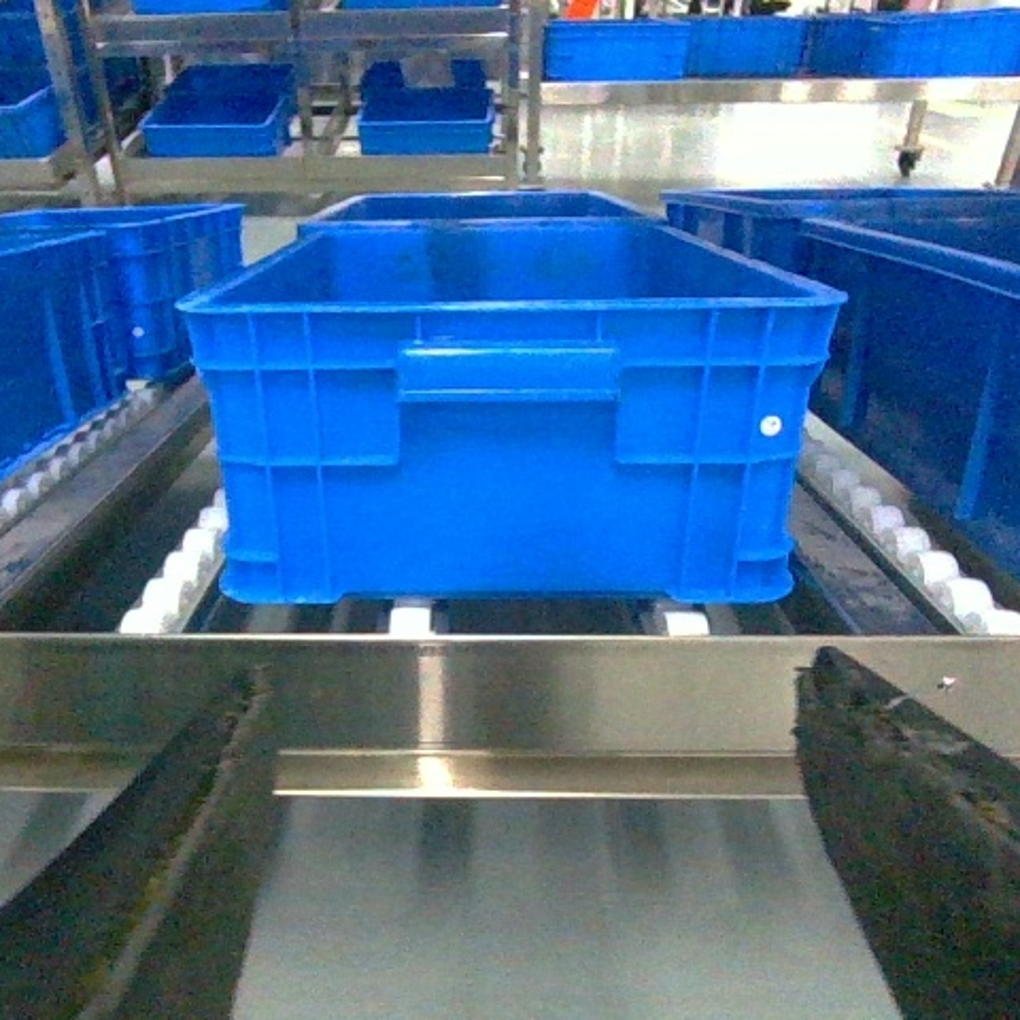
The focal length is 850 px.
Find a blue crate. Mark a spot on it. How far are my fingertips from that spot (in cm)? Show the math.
Where the fingertips would meet: pixel (516, 720), depth: about 10.1 cm
Blue crate: pixel (511, 404), depth: about 41.1 cm
Forward = object depth - fingertip depth = 41.1 - 10.1 = 31.0 cm
Right of the fingertips: about 2.5 cm
Down from the fingertips: about -8.2 cm
Straight-line distance = sqrt(forward^2 + right^2 + down^2) = sqrt(31.0^2 + 2.5^2 + (-8.2)^2) = 32.2 cm
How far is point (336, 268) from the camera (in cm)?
79.3
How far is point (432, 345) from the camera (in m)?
0.396
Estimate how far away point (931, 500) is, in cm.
58.6
